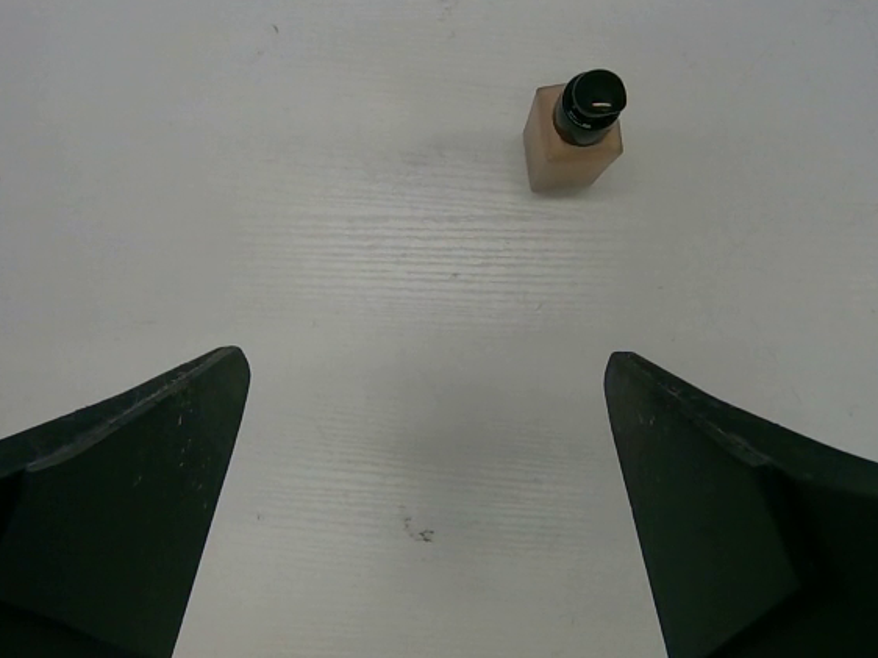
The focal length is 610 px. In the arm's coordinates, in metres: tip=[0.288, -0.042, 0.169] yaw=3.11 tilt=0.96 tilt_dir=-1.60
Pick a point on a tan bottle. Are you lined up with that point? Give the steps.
Tan bottle: at (571, 130)
Going straight down, the gripper lands at: (439, 350)
Offset right in the image ≈ 0.050 m
Offset up in the image ≈ 0.084 m
Image right, in the arm's axes = (cos(yaw), sin(yaw)) = (cos(3.11), sin(3.11)) = (-1.000, 0.032)
Image up, in the arm's axes = (-sin(yaw), cos(yaw)) = (-0.032, -1.000)
Move = offset right × image right + offset up × image up = 0.050 × (-1.000, 0.032) + 0.084 × (-0.032, -1.000) = (-0.053, -0.082) m
New position = tip + move = (0.288, -0.042) + (-0.053, -0.082) = (0.235, -0.124) m
Length of the move = √((-0.053)² + (-0.082)²) = 0.098 m
Lined up (within 0.02 m)? 0.098 ≥ 0.02, so no
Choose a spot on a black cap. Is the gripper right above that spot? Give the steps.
Black cap: at (591, 102)
Going straight down, the gripper lands at: (439, 350)
Offset right in the image ≈ 0.054 m
Offset up in the image ≈ 0.088 m
Image right, in the arm's axes = (cos(yaw), sin(yaw)) = (cos(3.11), sin(3.11)) = (-1.000, 0.032)
Image up, in the arm's axes = (-sin(yaw), cos(yaw)) = (-0.032, -1.000)
Move = offset right × image right + offset up × image up = 0.054 × (-1.000, 0.032) + 0.088 × (-0.032, -1.000) = (-0.057, -0.086) m
New position = tip + move = (0.288, -0.042) + (-0.057, -0.086) = (0.231, -0.128) m
Length of the move = √((-0.057)² + (-0.086)²) = 0.103 m
Lined up (within 0.02 m)? 0.103 ≥ 0.02, so no
